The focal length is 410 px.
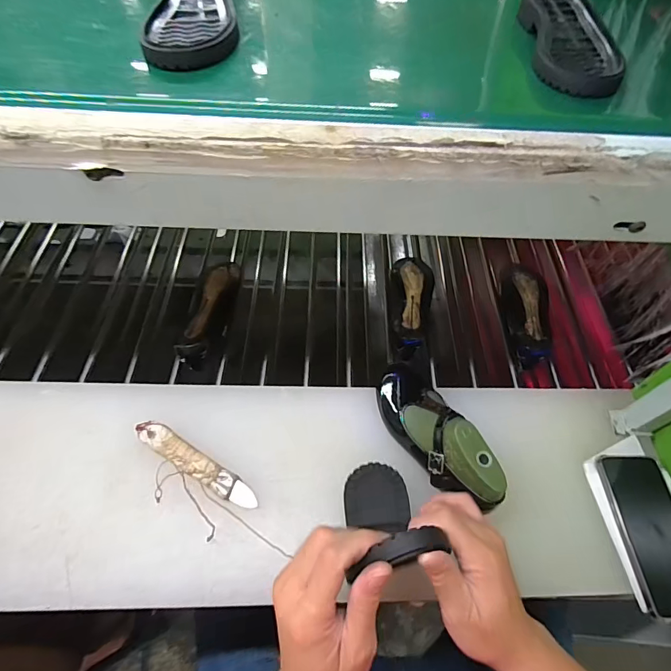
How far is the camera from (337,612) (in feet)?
1.012

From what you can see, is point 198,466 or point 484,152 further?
point 198,466

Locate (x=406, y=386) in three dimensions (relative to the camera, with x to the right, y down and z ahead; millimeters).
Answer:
(90, 64, 518)

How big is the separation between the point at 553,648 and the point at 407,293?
0.468 metres

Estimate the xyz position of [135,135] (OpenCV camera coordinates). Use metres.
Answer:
(-0.146, -0.147, 0.308)

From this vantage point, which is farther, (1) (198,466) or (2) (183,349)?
(2) (183,349)

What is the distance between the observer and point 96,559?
1.451 feet

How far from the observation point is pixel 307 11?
45.9 centimetres

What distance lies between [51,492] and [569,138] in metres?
0.621

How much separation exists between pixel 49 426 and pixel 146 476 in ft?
0.497

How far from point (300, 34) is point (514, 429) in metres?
0.548

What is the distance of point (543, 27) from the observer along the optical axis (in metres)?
0.416

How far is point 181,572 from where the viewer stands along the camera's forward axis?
1.428 feet

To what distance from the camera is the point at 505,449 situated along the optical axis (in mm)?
569

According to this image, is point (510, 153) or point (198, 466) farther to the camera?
point (198, 466)

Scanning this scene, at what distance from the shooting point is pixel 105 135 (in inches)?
11.99

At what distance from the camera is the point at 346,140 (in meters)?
0.311

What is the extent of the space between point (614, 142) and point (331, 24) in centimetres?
32.0

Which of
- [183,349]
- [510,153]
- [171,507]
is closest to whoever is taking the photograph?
[510,153]

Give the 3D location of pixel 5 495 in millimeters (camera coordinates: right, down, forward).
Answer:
(-360, 175, 475)

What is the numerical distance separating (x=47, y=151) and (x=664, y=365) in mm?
678

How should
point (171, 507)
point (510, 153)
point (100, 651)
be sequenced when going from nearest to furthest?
point (510, 153)
point (171, 507)
point (100, 651)

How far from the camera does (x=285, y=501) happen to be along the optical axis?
0.481 metres
